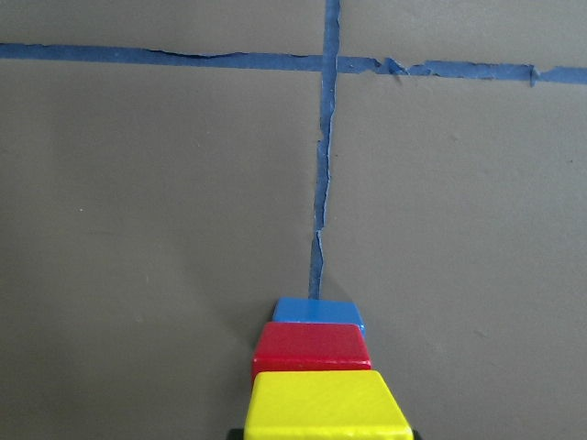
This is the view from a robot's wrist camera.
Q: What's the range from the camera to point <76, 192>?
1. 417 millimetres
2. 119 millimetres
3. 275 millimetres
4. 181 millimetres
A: 3
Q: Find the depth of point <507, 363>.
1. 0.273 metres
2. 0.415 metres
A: 1
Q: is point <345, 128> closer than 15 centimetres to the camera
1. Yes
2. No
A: 2
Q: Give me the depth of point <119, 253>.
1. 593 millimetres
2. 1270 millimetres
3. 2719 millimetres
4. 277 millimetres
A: 4
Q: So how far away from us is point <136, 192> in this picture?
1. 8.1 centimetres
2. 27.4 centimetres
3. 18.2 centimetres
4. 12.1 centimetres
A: 2
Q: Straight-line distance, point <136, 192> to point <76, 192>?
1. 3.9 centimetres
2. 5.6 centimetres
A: 1
